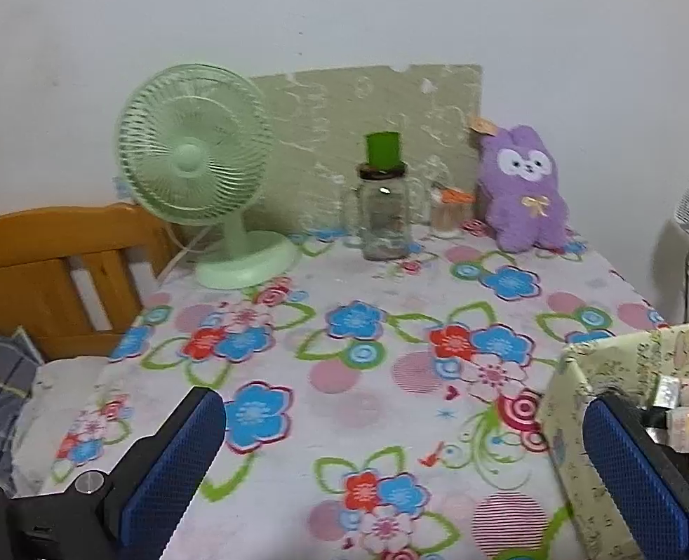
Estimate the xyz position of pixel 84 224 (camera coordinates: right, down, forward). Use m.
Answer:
(-0.509, -0.101, 0.725)

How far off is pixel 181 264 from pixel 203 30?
0.40m

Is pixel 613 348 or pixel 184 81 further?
pixel 184 81

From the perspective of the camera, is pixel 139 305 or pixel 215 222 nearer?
pixel 215 222

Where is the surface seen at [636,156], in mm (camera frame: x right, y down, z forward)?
(568, -244, 686)

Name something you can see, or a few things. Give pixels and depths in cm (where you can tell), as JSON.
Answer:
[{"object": "flowered table", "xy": [356, 381], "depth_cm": 42.5}, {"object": "small orange-capped jar", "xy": [447, 210], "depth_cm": 66.5}, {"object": "green lid", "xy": [383, 151], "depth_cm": 57.8}, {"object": "green desk fan", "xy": [198, 171], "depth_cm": 49.0}, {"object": "pale yellow fabric box", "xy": [572, 452]}, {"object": "wooden headboard", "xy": [38, 269], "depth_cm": 77.4}]

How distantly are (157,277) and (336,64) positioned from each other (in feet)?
1.64

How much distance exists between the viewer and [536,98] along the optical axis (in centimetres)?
64.9

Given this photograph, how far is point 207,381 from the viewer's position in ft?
1.46

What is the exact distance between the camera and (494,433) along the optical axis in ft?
1.12

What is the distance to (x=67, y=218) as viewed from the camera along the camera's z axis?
0.72 metres

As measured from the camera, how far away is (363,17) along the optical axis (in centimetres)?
59.6

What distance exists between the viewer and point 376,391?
41.1 centimetres

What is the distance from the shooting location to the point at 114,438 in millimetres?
376

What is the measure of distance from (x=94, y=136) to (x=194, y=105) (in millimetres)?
374

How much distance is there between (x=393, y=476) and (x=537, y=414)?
13.3 cm

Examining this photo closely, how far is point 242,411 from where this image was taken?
403 millimetres

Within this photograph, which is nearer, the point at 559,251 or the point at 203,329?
the point at 203,329
